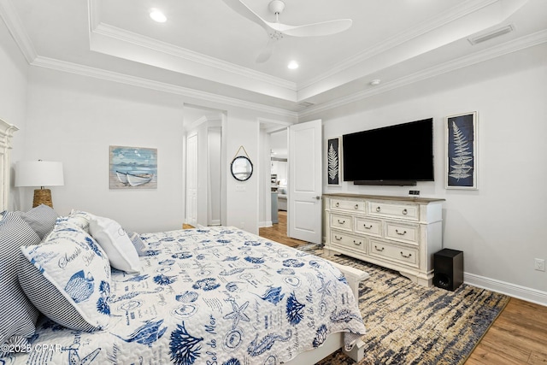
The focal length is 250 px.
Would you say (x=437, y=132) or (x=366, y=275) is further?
(x=437, y=132)

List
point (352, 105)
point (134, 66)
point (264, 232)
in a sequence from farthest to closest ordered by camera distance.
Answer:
point (264, 232), point (352, 105), point (134, 66)

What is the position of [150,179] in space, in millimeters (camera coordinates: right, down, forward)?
(-1754, -37, 3619)

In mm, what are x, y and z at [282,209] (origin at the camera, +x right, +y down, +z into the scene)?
(354, 1079, 9984)

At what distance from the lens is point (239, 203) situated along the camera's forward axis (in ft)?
14.9

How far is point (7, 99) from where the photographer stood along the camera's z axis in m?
2.31

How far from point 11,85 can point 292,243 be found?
425 centimetres

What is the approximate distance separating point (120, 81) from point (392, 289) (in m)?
4.27

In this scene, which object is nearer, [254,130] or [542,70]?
[542,70]

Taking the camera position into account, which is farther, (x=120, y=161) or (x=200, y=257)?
(x=120, y=161)

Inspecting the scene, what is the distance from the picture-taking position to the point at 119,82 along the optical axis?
3408 mm

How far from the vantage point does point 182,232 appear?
2.79 m

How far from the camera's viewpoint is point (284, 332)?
4.45 ft

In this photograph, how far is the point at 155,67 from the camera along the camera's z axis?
317cm

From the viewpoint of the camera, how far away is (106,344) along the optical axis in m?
0.96

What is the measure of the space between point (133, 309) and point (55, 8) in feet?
8.23

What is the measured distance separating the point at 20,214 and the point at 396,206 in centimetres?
353

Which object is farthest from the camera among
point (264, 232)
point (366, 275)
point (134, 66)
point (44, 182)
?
point (264, 232)

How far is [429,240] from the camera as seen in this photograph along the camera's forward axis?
2.92 m

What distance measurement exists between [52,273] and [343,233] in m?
3.47

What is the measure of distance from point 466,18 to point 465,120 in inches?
41.7

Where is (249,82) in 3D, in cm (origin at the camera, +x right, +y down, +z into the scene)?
(-37, -156, 395)

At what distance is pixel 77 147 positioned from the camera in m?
3.15
